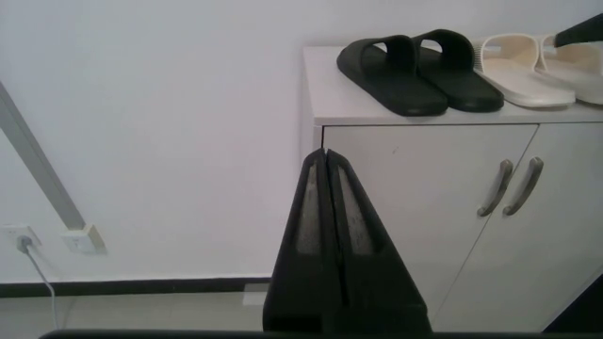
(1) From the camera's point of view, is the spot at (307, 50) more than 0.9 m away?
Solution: no
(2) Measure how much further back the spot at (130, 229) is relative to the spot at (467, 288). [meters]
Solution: ~0.199 m
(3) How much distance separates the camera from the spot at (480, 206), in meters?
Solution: ~0.339 m
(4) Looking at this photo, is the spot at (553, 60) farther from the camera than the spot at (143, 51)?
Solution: no
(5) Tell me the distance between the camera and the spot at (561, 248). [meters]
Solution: ~0.399 m
